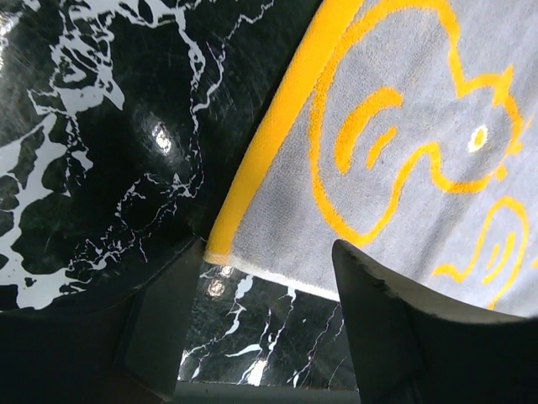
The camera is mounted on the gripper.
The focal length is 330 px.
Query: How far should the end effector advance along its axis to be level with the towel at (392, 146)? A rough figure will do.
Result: 0.07 metres.
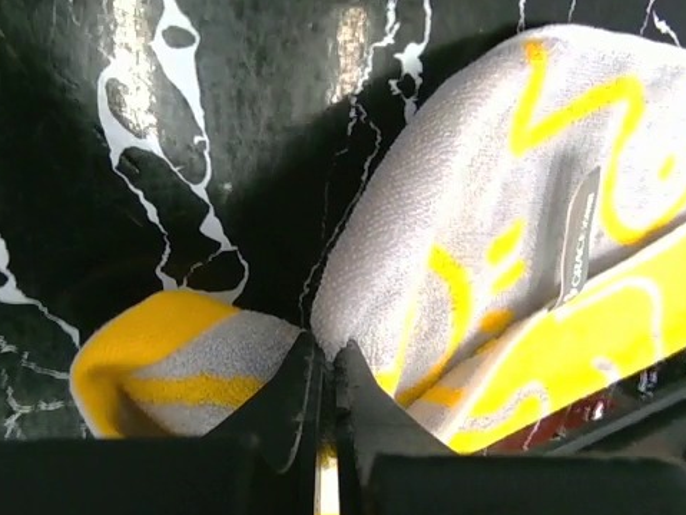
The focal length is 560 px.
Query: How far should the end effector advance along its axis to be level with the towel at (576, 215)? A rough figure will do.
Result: 0.08 metres.
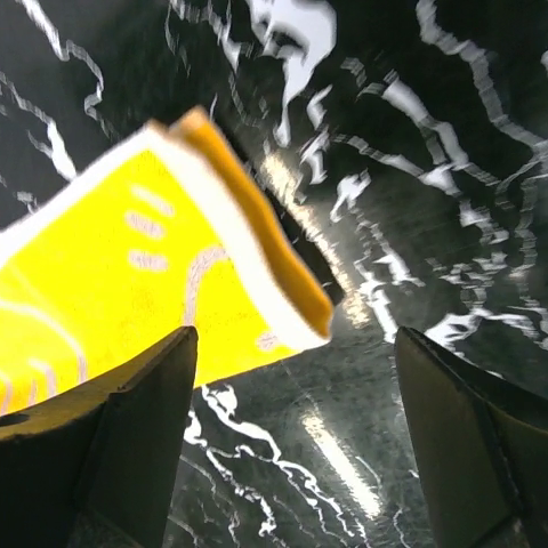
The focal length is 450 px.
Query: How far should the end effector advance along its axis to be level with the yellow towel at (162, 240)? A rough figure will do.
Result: 0.06 metres.
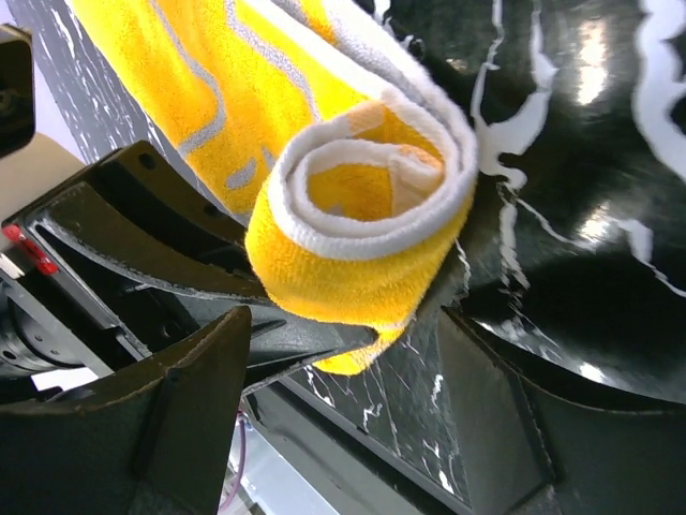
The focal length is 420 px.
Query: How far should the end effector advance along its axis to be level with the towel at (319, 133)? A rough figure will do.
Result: 0.02 metres.
